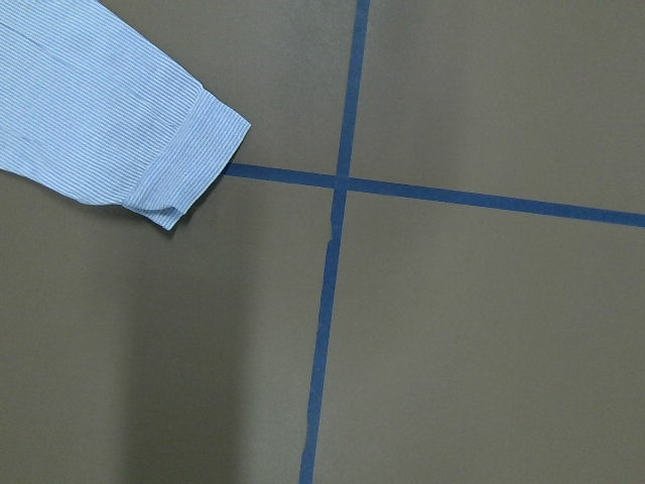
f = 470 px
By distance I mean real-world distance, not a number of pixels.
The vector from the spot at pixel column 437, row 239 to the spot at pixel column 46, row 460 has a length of 33.8 cm.
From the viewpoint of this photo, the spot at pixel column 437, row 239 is 36.0 cm away.
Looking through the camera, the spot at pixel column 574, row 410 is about 36.3 cm away.
